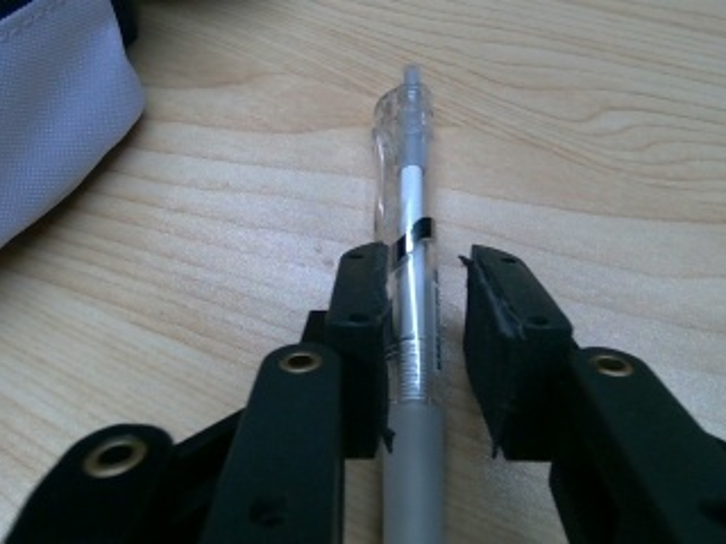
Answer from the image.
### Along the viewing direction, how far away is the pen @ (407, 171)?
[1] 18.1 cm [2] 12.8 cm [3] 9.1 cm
[2] 12.8 cm

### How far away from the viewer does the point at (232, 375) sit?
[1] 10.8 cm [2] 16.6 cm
[1] 10.8 cm

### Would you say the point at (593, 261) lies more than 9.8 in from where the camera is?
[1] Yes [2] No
[2] No

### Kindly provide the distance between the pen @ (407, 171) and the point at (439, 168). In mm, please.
10 mm

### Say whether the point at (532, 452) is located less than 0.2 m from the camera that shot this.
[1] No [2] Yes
[2] Yes

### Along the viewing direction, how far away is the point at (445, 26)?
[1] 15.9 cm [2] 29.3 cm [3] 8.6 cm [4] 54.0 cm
[1] 15.9 cm

